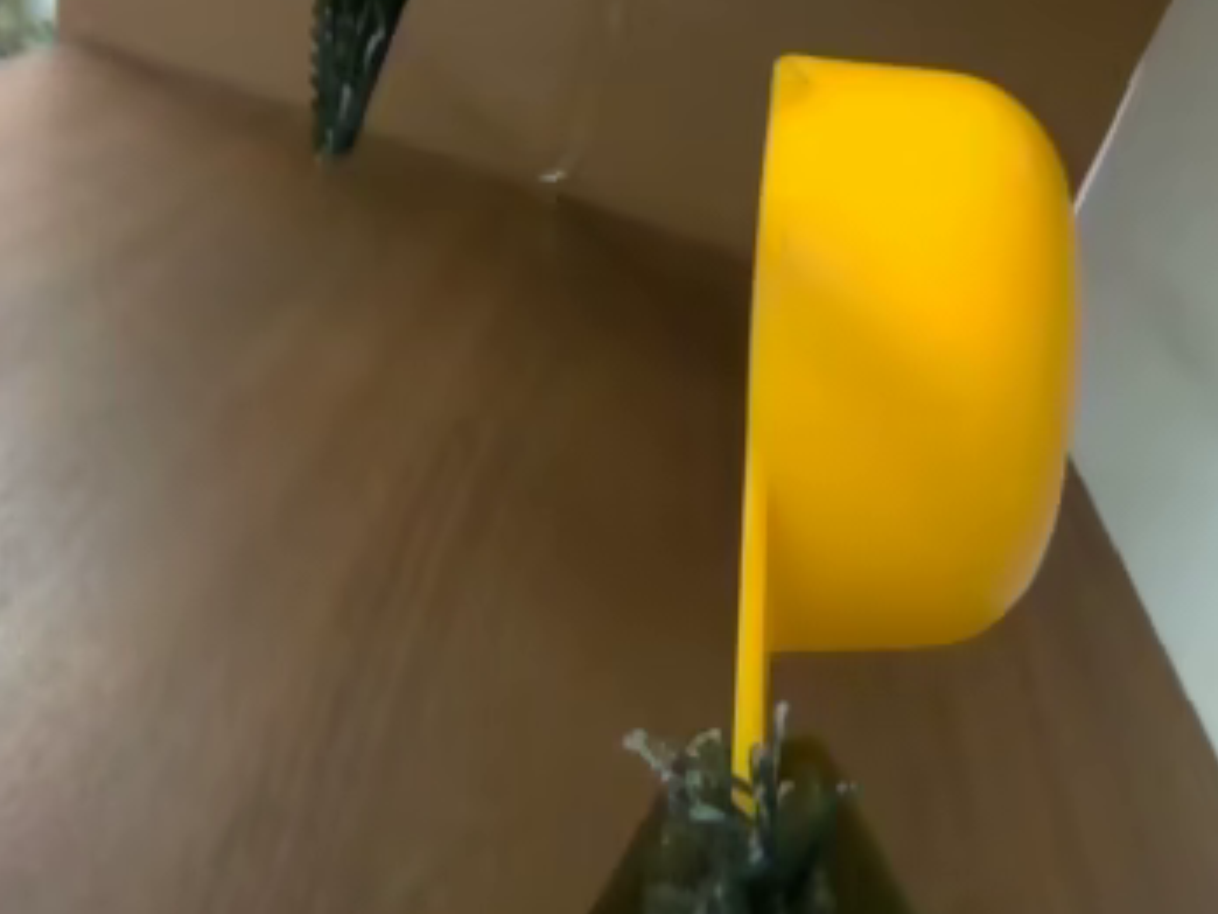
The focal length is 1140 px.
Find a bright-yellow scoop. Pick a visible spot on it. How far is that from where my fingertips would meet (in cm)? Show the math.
Where the fingertips would meet: at (768, 794), depth ≈ 9.5 cm
Bright-yellow scoop: at (915, 225), depth ≈ 10.6 cm
Forward = object depth - fingertip depth = 10.6 - 9.5 = 1.1 cm
Right of the fingertips ≈ 1.4 cm
Down from the fingertips ≈ -4.9 cm
Total distance = sqrt(forward^2 + right^2 + down^2) = sqrt(1.1^2 + 1.4^2 + (-4.9)^2) = 5.2 cm
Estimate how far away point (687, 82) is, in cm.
90.0
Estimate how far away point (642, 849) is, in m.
0.072
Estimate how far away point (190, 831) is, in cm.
34.7
